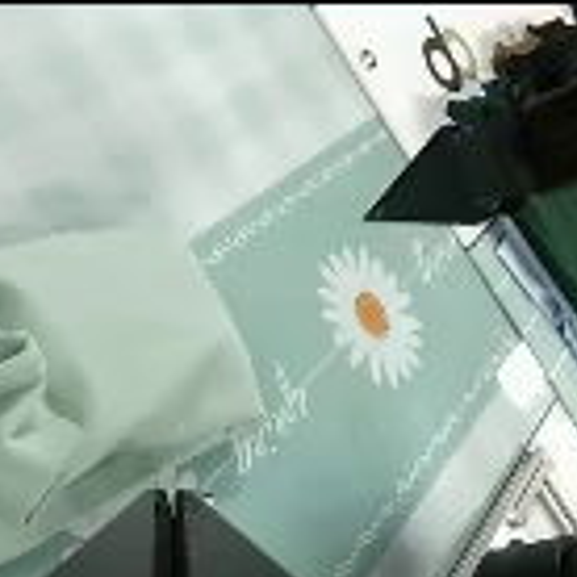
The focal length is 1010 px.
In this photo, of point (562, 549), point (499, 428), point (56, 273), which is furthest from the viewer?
point (499, 428)

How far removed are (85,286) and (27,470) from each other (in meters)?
0.131

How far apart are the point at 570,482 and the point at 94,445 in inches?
22.37

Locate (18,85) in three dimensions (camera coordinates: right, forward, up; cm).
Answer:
(-17.6, 65.4, 13.3)

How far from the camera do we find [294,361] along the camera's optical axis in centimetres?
73.2

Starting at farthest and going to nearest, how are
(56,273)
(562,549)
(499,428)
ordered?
1. (499,428)
2. (562,549)
3. (56,273)

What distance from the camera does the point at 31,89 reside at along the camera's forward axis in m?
0.661

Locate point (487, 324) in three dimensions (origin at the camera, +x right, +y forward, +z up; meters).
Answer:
(0.179, 0.935, -0.033)

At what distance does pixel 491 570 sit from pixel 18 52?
0.497m

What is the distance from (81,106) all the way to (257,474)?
10.90 inches

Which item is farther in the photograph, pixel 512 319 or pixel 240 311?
pixel 512 319

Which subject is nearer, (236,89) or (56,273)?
(56,273)

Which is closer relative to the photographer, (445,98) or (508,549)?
(508,549)

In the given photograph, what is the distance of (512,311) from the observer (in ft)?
3.203

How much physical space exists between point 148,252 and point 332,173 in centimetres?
31.3

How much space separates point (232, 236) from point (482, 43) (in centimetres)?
55.5

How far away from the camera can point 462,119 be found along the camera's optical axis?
3.357 ft

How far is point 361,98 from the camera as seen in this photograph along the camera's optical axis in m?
0.951

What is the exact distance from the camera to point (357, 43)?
0.987 metres

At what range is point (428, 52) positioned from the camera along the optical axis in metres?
1.080

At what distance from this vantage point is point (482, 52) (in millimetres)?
1168

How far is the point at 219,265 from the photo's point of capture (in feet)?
2.365

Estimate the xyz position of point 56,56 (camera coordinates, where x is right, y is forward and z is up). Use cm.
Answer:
(-15.9, 69.1, 15.9)
